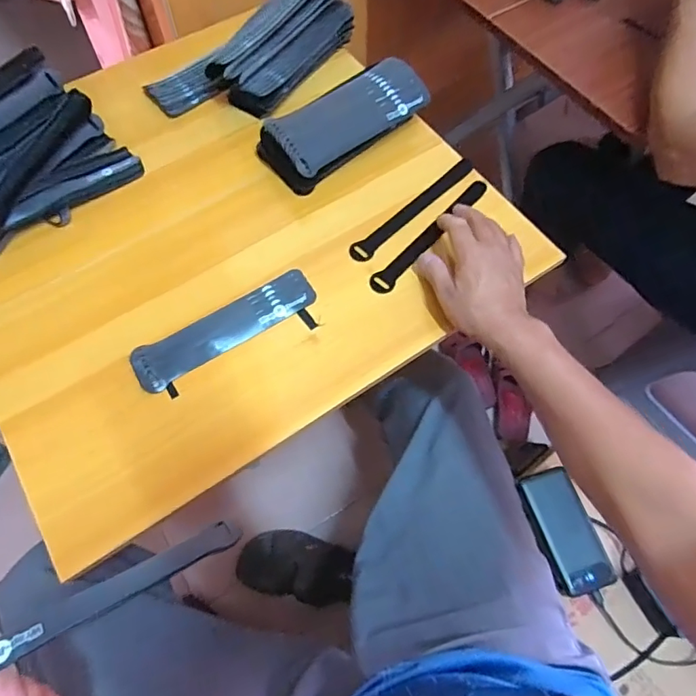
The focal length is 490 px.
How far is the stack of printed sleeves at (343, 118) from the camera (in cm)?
60.6
